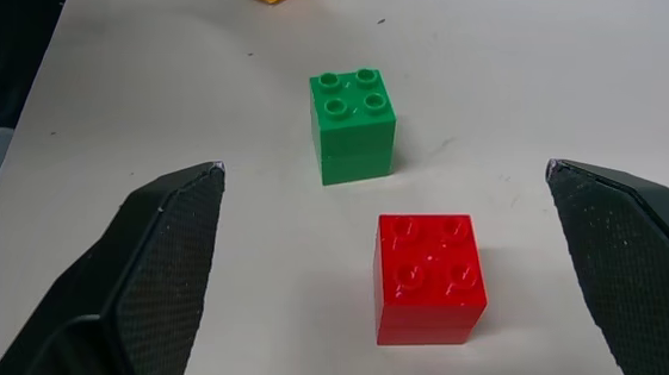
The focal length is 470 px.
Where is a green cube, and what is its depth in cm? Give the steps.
Location: (352, 110)
Opposite edges: (348, 74), (359, 178)
Size in pixels = √((359 − 348)² + (178 − 74)²) = 105 px
Physical size ≈ 4.3 cm
Depth = focal length × physical size ÷ size in pixels = 470 × 4.3 ÷ 105 = 19.2 cm
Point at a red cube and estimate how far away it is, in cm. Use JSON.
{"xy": [428, 279], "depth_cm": 13.5}
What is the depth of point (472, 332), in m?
0.155
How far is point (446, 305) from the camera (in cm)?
13.1
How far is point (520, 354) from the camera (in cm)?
15.0
